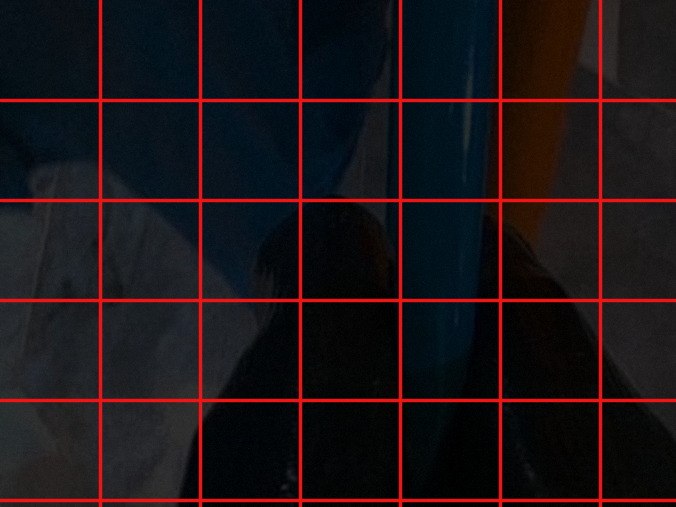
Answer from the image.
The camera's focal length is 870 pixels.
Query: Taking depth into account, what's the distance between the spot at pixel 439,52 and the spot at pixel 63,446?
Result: 31.9 inches
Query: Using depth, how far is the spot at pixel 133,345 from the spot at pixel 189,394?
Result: 2.9 inches
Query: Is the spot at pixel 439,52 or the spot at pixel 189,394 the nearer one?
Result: the spot at pixel 439,52
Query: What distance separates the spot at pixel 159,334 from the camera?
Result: 32.8 inches
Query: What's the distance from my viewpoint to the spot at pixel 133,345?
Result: 32.7 inches
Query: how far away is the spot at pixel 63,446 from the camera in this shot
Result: 31.8 inches
